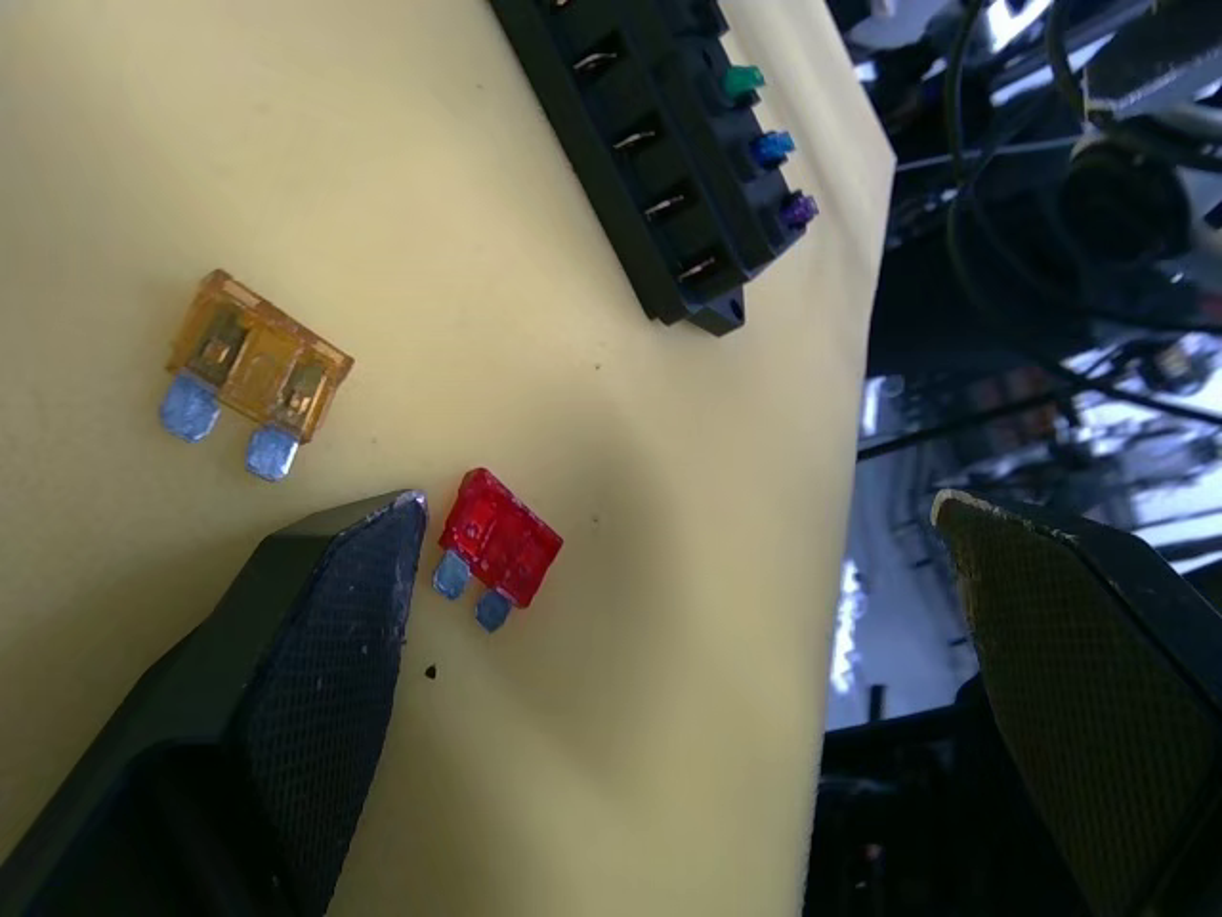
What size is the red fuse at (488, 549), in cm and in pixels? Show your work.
Physical size ≈ 1.8 cm
Edges: (452, 598), (524, 504)
Apparent size = √((524 − 452)² + (598 − 504)²) = 118 px
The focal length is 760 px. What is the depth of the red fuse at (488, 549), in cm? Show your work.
Depth = focal length × physical size / apparent size = 760 × 1.8 / 118 = 11.6 cm
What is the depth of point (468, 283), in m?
0.12
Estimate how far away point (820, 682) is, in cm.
18.5
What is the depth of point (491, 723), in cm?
10.1
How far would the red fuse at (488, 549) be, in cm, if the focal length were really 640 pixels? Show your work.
Depth = focal length × physical size / apparent size = 640 × 1.8 / 118 = 9.8 cm
